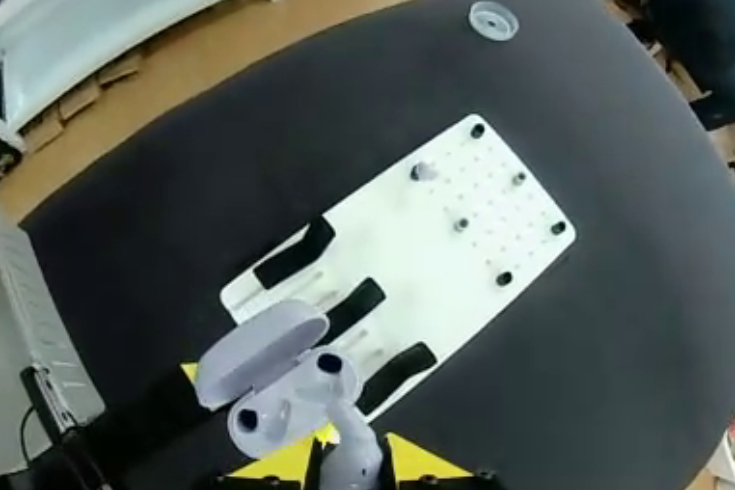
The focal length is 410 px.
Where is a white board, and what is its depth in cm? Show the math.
Position in the image: (440, 269)
Edge pixels: (348, 200), (460, 347)
Size in pixels = sqrt((460 - 348)**2 + (347 - 200)**2) = 185 px
Actual size ~ 15.6 cm
Depth = focal length * actual size / size in pixels = 410 * 15.6 / 185 = 34.6 cm
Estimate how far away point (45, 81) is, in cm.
96.1
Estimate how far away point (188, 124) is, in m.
0.350
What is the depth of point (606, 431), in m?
0.337
